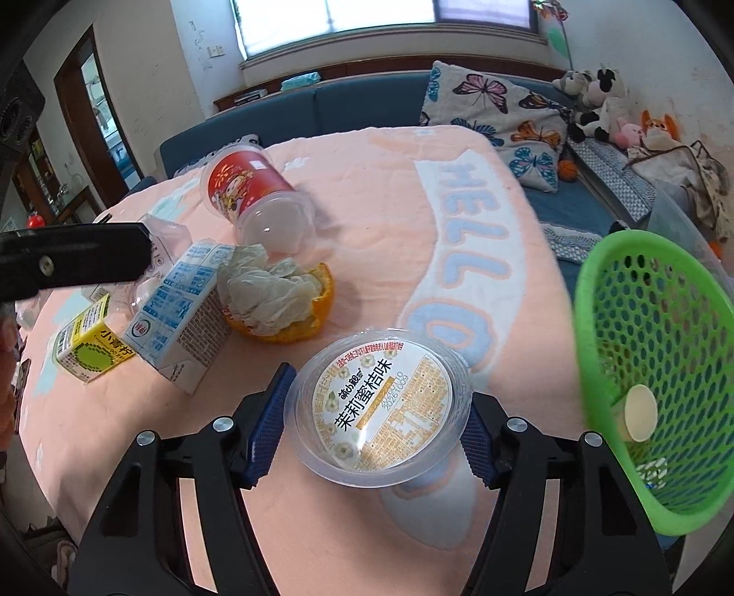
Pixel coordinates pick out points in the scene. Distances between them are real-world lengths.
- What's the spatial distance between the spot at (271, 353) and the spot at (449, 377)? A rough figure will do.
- 0.12 m
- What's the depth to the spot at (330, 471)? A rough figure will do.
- 0.08 m
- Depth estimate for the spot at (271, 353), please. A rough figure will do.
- 0.17 m
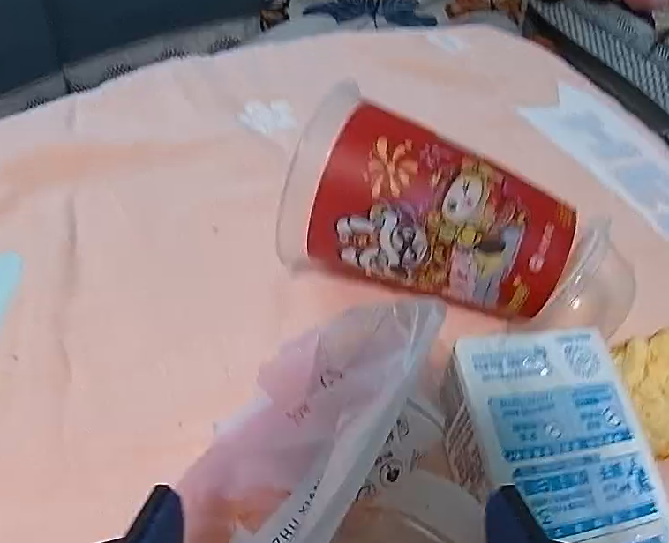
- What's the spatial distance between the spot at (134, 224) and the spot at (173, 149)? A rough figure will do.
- 0.07 m
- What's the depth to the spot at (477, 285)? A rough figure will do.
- 0.22 m
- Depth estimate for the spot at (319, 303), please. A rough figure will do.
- 0.25 m
